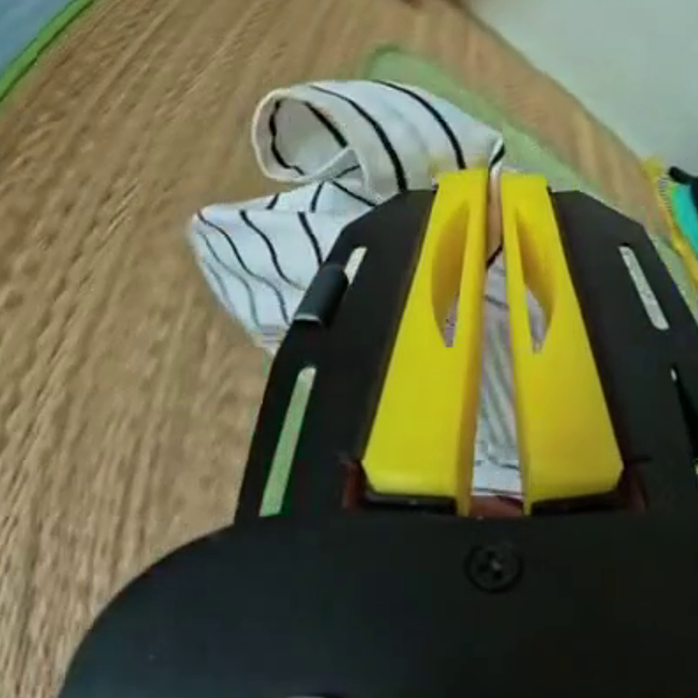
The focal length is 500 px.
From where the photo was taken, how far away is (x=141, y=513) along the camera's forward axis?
28.8 centimetres

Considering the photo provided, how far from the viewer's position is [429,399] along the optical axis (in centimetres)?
7.6

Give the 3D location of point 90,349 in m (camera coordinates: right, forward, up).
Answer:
(-0.159, 0.297, -0.009)

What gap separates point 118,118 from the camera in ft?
1.126

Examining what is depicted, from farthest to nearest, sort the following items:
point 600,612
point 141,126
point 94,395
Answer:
1. point 141,126
2. point 94,395
3. point 600,612

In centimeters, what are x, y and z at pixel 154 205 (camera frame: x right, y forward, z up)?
(-14.5, 34.6, 9.4)

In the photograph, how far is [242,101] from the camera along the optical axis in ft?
1.373

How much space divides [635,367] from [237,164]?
38.7cm

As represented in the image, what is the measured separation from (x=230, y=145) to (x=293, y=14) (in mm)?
229

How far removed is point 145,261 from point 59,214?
6.7cm

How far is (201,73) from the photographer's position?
39.9 cm

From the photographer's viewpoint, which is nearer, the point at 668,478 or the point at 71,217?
the point at 668,478

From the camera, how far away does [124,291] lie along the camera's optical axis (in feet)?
1.046

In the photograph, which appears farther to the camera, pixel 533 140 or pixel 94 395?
pixel 533 140

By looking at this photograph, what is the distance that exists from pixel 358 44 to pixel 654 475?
62.5cm

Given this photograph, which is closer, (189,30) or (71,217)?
(71,217)

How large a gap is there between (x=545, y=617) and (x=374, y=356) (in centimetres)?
4.7

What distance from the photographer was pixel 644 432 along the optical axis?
0.065m

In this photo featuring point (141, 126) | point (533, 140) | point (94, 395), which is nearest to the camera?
point (94, 395)

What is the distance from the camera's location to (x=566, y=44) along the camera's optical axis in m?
0.794

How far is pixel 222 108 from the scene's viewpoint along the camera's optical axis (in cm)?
40.4

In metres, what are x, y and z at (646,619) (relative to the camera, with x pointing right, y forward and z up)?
(0.030, 0.047, -0.033)

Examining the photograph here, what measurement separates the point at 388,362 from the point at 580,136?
976 millimetres
